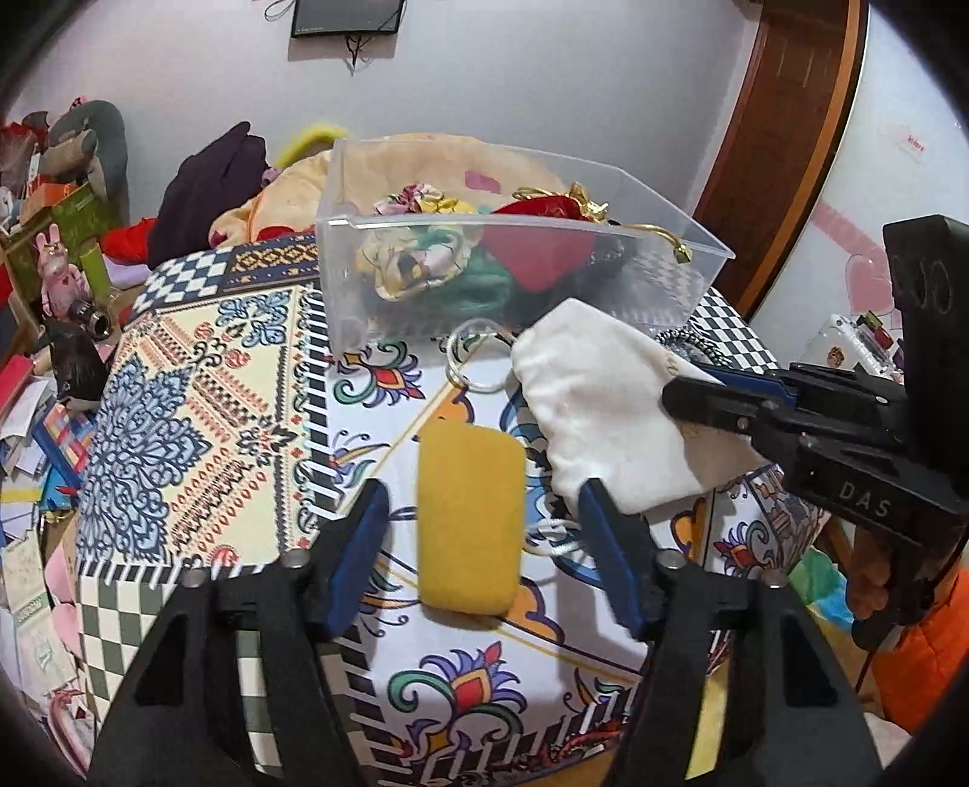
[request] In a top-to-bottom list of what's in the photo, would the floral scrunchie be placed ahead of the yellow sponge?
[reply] Yes
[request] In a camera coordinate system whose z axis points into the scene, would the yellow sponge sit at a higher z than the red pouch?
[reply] No
